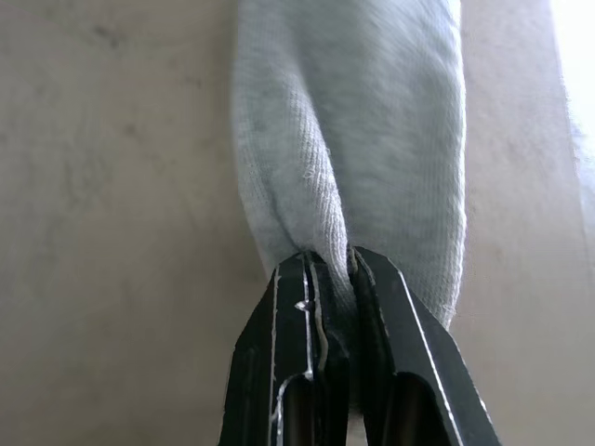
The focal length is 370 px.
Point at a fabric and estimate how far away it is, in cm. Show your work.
Location: (350, 92)
Endpoints: (237, 163), (463, 163)
Size in the image = 463 − 237 = 226 px
Actual size ≈ 6.5 cm
Depth = focal length × actual size / size in the image = 370 × 6.5 / 226 = 10.6 cm
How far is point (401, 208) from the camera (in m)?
0.10
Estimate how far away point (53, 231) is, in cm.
8.6
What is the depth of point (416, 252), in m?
0.10
